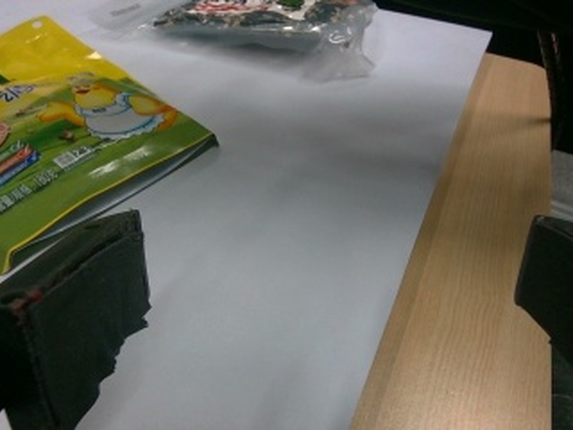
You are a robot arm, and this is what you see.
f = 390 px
[INFO] distance camera to the point at 453,119: 12 inches
[INFO] the yellow-green pouch at pixel 24,151 observed depth: 8 inches
[INFO] range the point at 453,119 to the yellow-green pouch at pixel 24,151: 11 inches
[INFO] the point at 86,74 depth: 11 inches
[INFO] the point at 192,328 distance from lens: 6 inches
[INFO] the point at 557,267 camera range: 3 inches
